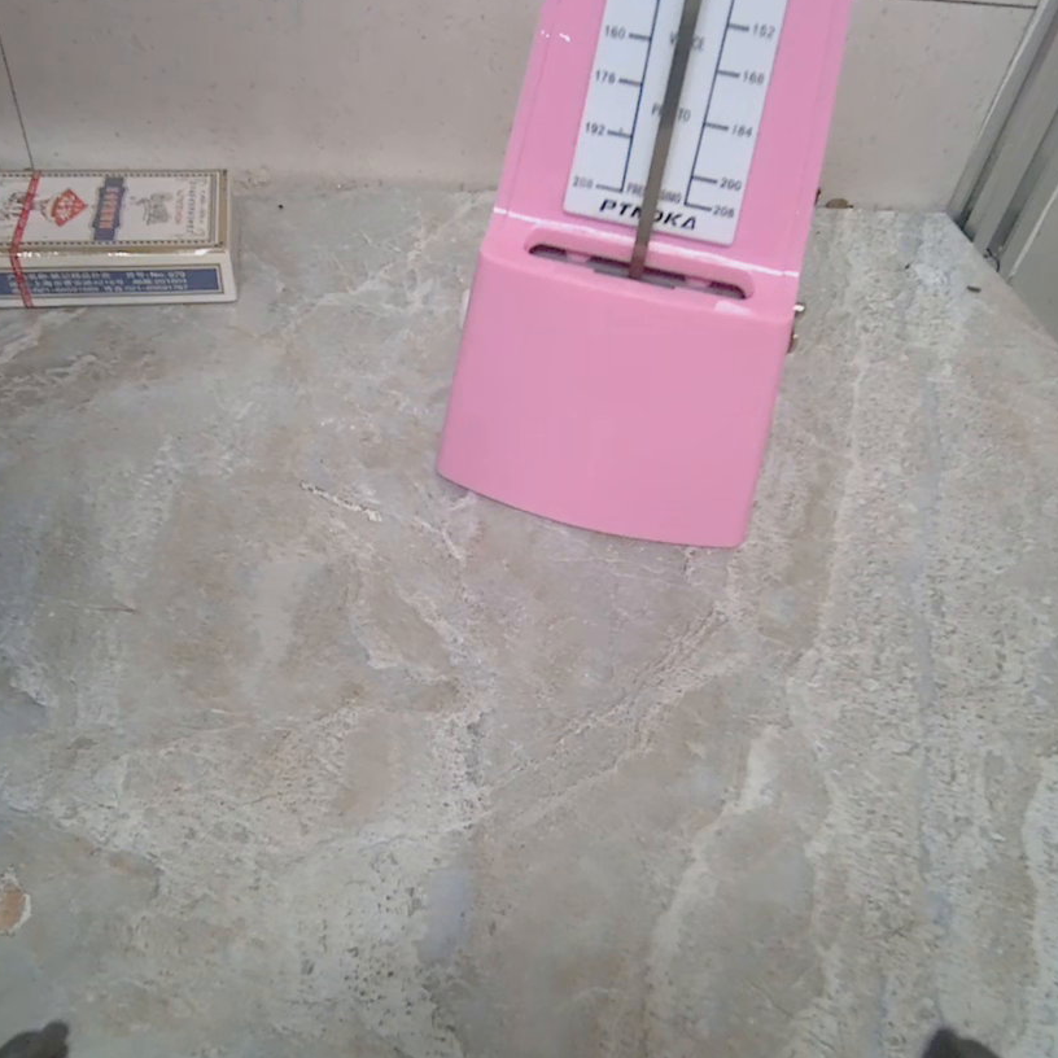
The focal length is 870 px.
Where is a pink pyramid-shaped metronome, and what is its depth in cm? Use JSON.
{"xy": [612, 398], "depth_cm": 22.5}
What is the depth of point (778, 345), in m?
0.212
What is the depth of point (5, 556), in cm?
22.9
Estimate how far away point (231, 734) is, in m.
0.200
